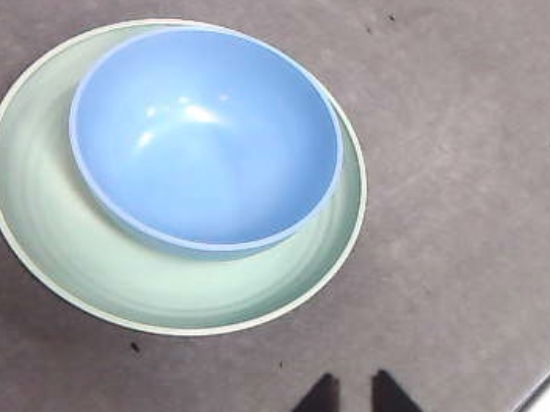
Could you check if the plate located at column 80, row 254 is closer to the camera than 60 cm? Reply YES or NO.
YES
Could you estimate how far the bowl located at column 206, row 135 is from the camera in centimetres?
43.0 cm
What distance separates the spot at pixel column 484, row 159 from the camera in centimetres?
47.2 cm
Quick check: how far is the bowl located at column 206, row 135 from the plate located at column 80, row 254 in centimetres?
10.2 cm
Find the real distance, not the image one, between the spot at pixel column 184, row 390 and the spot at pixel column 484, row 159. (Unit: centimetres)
25.0 cm
